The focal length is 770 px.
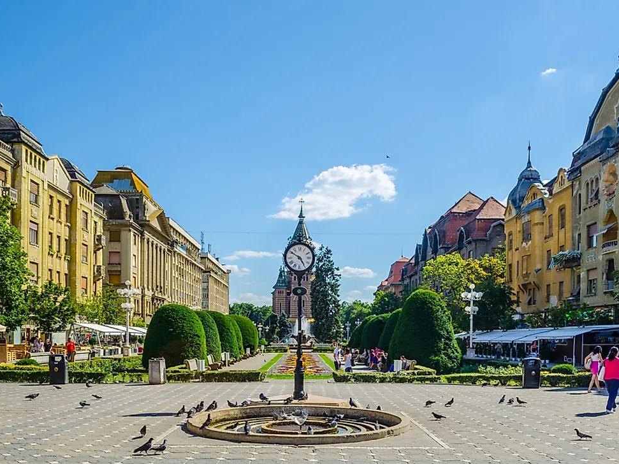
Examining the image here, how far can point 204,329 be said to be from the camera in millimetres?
35137

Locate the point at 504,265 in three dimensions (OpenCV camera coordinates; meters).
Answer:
(17.35, 2.98, 68.23)

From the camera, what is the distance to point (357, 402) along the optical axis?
66.6 ft

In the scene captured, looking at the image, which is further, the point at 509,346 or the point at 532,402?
the point at 509,346

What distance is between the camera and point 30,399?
2077cm

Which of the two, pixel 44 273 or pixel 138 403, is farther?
pixel 44 273

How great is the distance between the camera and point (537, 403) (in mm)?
20323

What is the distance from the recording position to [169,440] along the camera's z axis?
13.1 metres

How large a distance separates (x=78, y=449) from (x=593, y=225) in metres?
41.6

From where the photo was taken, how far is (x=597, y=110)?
157 ft

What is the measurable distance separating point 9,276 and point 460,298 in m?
36.5

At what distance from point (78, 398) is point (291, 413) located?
27.1 feet

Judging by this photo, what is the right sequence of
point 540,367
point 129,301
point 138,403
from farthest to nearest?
point 129,301 → point 540,367 → point 138,403

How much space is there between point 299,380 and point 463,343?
136ft

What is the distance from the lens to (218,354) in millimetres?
36163

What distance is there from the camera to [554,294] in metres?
55.6

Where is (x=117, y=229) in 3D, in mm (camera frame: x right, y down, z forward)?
(-19705, -229, 79113)

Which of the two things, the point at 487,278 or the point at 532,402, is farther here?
the point at 487,278

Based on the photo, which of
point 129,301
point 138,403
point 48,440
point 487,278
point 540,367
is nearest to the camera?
point 48,440

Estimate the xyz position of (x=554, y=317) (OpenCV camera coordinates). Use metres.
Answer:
(15.14, 5.29, 47.28)

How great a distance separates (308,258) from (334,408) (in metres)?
4.39

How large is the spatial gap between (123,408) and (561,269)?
4074 centimetres

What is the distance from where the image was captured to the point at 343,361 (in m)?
41.6
